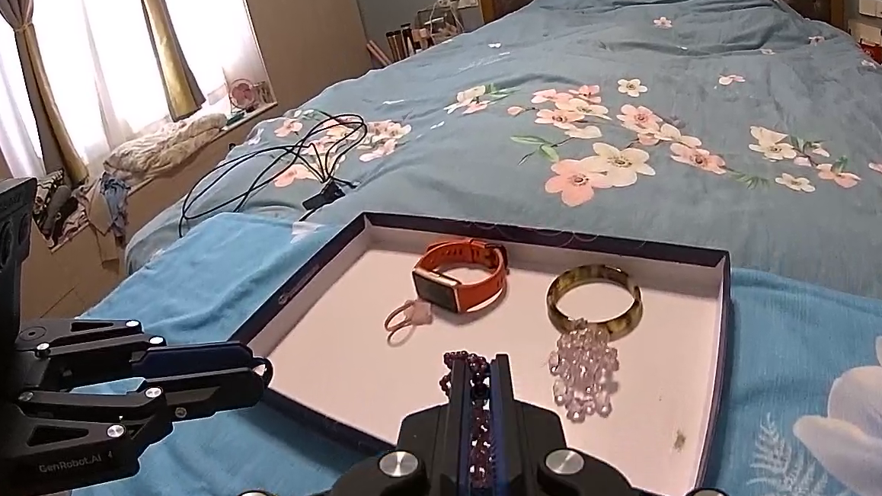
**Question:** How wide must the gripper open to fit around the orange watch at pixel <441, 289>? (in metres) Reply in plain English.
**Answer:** The orange watch at pixel <441, 289> measures 0.065 metres across.

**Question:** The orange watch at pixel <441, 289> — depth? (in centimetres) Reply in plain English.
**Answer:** Looking through the camera, the orange watch at pixel <441, 289> is about 31.5 centimetres away.

